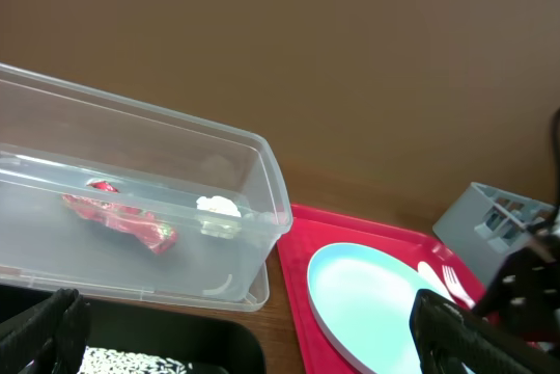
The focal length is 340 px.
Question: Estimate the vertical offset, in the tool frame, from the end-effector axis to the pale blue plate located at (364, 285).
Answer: down by 20.1 centimeters

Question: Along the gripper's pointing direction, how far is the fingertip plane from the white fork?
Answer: 27.0 centimeters

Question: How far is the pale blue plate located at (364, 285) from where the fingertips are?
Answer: 33.3 centimeters

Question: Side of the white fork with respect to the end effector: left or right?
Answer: right

